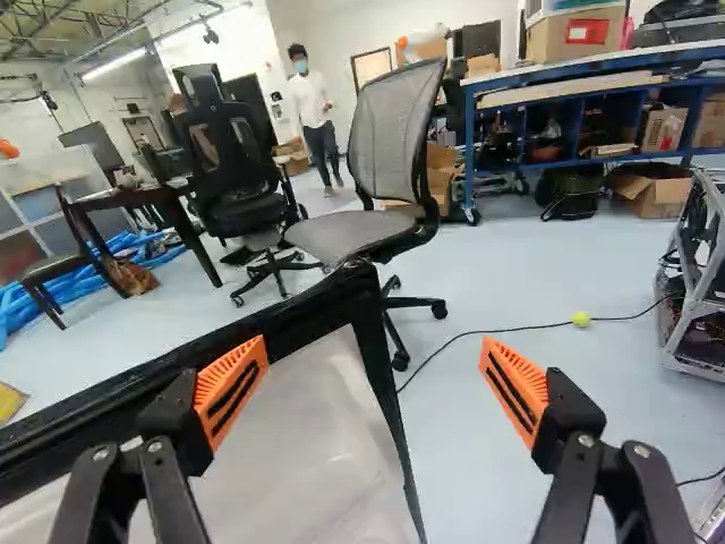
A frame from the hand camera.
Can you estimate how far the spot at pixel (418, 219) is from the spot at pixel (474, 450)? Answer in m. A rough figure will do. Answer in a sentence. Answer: The segment joining the spot at pixel (474, 450) and the spot at pixel (418, 219) has a length of 0.81 meters.
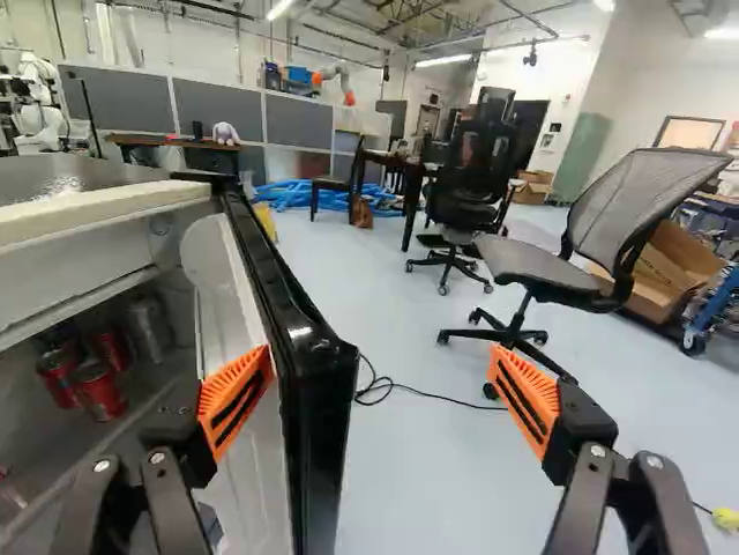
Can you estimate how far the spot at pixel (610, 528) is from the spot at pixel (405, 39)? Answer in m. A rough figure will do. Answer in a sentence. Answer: The segment joining the spot at pixel (405, 39) and the spot at pixel (610, 528) has a length of 8.82 meters.
